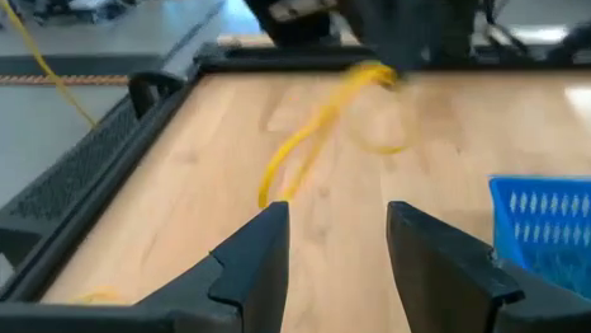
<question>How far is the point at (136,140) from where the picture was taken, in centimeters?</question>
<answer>45.7 cm</answer>
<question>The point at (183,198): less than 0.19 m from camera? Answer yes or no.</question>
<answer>no</answer>
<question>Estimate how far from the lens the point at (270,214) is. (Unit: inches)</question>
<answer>3.8 in</answer>
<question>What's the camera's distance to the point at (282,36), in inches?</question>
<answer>10.4 in</answer>
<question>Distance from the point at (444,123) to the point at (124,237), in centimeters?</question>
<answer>35.1 cm</answer>
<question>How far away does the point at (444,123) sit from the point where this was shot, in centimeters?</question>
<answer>46.4 cm</answer>
